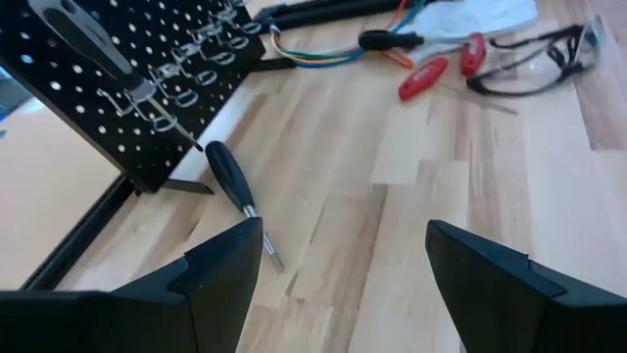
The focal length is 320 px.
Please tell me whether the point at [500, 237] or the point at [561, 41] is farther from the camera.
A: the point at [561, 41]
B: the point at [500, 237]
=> A: the point at [561, 41]
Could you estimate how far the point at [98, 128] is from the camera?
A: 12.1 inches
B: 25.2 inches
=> A: 12.1 inches
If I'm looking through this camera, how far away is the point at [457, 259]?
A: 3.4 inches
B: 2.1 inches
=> A: 3.4 inches
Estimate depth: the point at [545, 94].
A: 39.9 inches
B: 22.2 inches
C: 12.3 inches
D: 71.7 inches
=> C: 12.3 inches
